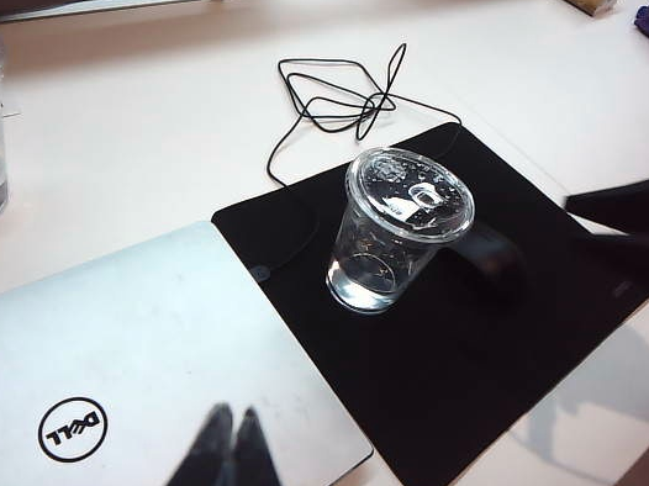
**Along the approach axis only, how far from the fingertips to the laptop at pixel (73, 384), in mm? Just the number.**
199

**Is the gripper more to the left than the laptop at pixel (73, 384) is? Return a boolean.**
false

